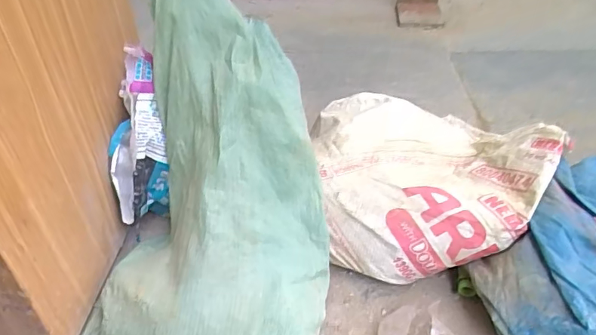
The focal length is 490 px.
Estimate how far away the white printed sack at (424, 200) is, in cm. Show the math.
Edges: (311, 140), (568, 140)
True size ~ 46.7 cm
Size in the image = 568 - 311 = 257 px
Distance from the camera = focal length * true size / size in the image = 490 * 46.7 / 257 = 89.0 cm
